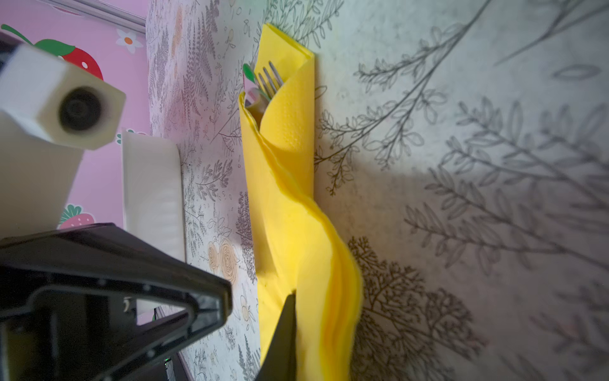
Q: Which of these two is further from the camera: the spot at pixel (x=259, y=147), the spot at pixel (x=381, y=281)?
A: the spot at pixel (x=259, y=147)
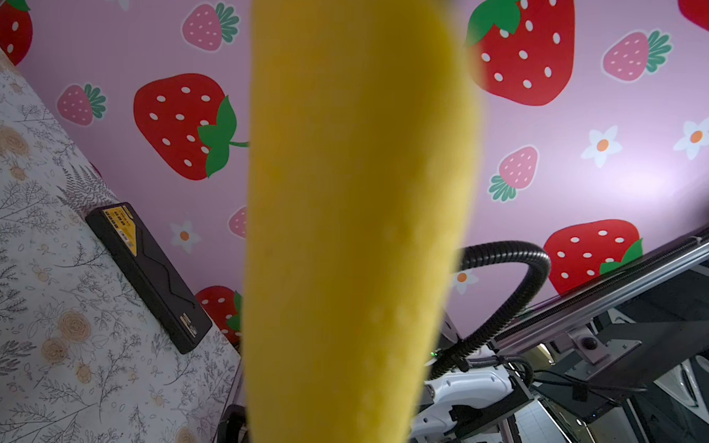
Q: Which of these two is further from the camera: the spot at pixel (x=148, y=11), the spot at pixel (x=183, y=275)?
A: the spot at pixel (x=183, y=275)
